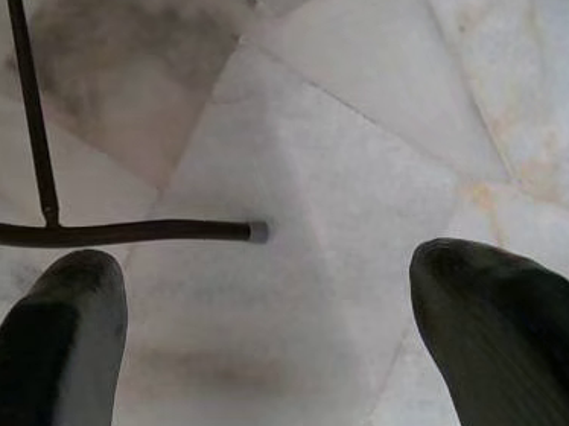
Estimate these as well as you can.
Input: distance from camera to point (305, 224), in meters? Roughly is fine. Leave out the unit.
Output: 0.73
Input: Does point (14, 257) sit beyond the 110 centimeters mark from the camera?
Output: no
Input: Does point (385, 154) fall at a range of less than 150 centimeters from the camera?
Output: yes
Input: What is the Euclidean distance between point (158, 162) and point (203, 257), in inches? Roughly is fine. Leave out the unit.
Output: 6
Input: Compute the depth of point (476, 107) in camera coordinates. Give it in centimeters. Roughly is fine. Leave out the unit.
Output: 76
